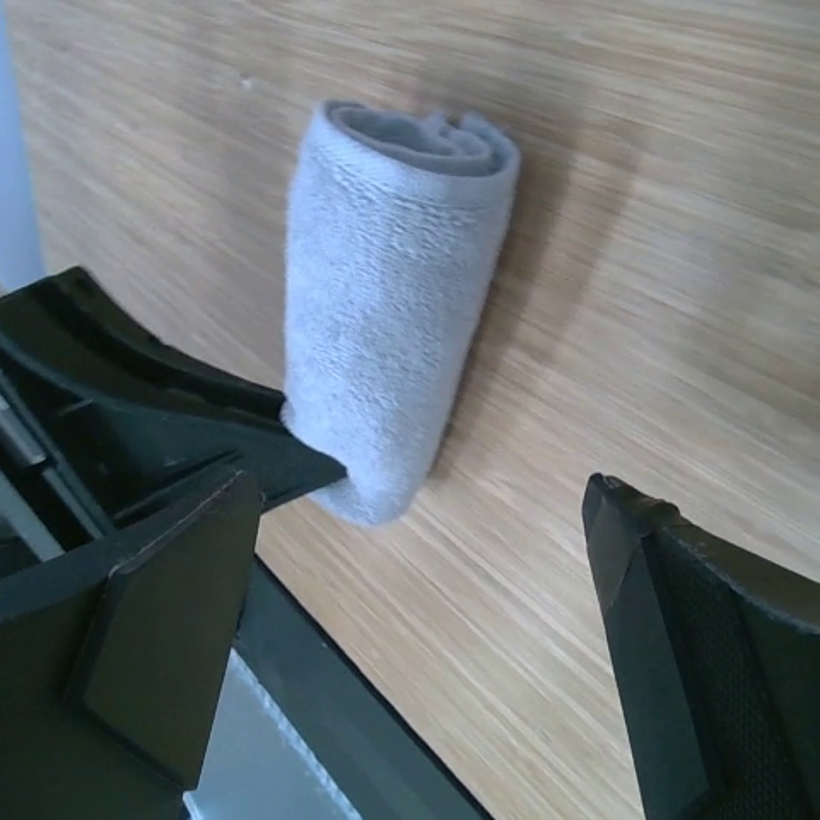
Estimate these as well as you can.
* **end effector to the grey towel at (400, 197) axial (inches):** 2.6
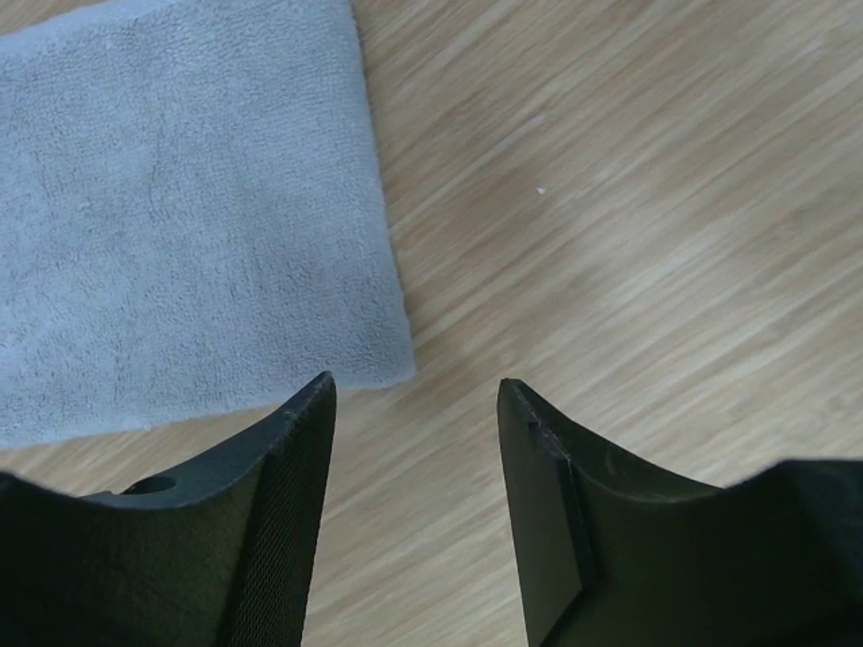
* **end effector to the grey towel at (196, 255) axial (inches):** 1.9
